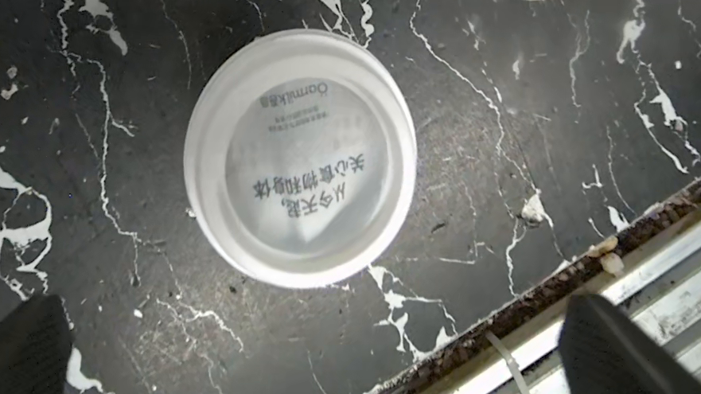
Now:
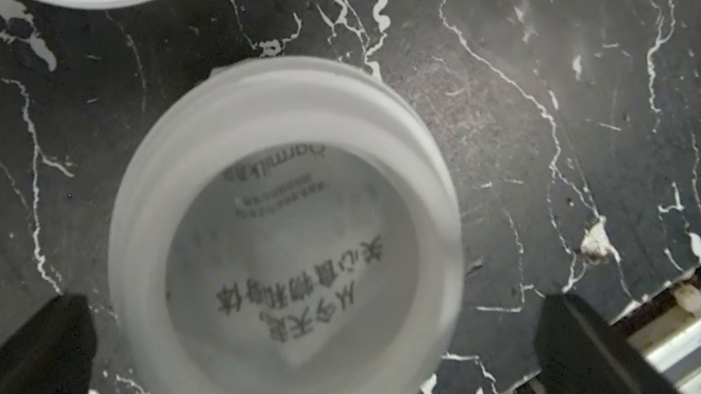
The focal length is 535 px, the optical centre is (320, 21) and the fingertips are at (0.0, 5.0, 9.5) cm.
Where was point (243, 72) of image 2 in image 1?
[275, 36]
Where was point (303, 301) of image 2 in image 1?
[311, 191]
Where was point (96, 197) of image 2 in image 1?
[150, 153]
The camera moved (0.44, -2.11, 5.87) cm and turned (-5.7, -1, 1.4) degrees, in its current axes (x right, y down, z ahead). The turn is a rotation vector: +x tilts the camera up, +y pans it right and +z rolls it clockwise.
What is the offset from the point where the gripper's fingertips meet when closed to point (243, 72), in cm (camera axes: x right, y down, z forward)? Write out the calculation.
In image 1: (275, 36)
Lens distortion: small
With the camera's turn undone = (275, 36) rotated by (5.7, 1, -1.4) degrees = (284, -16)
Shift in y = -16 - 72 = -88 px
Pixels from centre = -16 - 21 = -37 px
Depth = (focal length * move down - pixels from centre * move ahead) / shift = (535 * (-2.11) - (-37) * 5.87) / (-88) = (-1128.85 - (-217.19)) / (-88) = -911.66 / (-88) = 10.4 cm
Right of the camera = (x - centre x) * depth / focal length = (243 - 320) * 10.4 / 535 = -1.5 cm
Down from the camera = (y - centre y) * depth / focal length = (72 - 21) * 10.4 / 535 = 1.0 cm
From the fingertips = (right, down, depth) - fingertips = (-1.5, 1.0, 10.4) - (0.0, 5.0, 9.5) = (-1.5, -4.0, 0.9) cm
Is that point where the fingertips would close? no
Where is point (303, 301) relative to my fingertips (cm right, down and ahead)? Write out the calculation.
In image 1: (311, 191)
Lens distortion: small
With the camera's turn undone = (311, 191) rotated by (5.7, 1, -1.4) degrees = (324, 134)
Shift in y = 134 - 301 = -167 px
Pixels from centre = 134 - 21 = 113 px
Depth = (focal length * move down - pixels from centre * move ahead) / shift = (535 * (-2.11) - 113 * 5.87) / (-167) = (-1128.85 - 663.31) / (-167) = -1792.16 / (-167) = 10.7 cm
Right of the camera: about -0.3 cm
Down from the camera: about 5.3 cm
From the fingertips = (right, down, depth) - fingertips = (-0.3, 5.3, 10.7) - (0.0, 5.0, 9.5) = (-0.3, 0.3, 1.2) cm
Is that point where the fingertips would close? maybe
